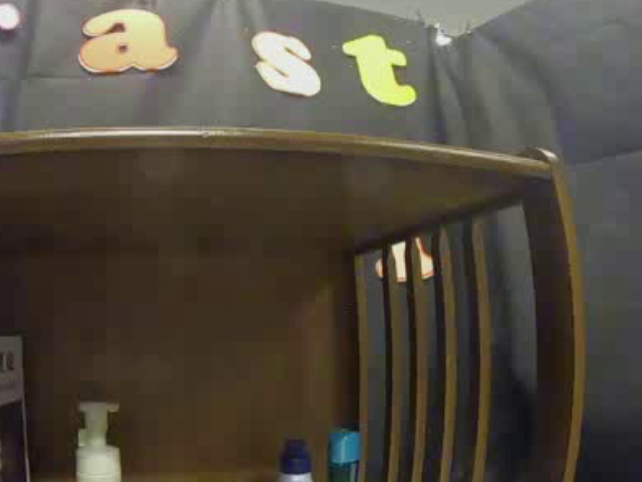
Q: What's the distance from my viewpoint to the brown wooden cabinet near 541,379 in centimetres? Leave out the unit.
A: 33.1
Q: The point at 289,355 and the point at 138,303: distance in centimetres? Leave out the unit.
A: 18.5
Q: Estimate depth: the point at 138,303. Answer in centimetres. Leave out the unit.
A: 54.9
Q: What's the depth to the point at 85,77 in centimetres? Leave out the unit.
A: 108.0
Q: Compare the depth of the point at 273,30 and the point at 30,435. Which is farther?
A: point at 273,30
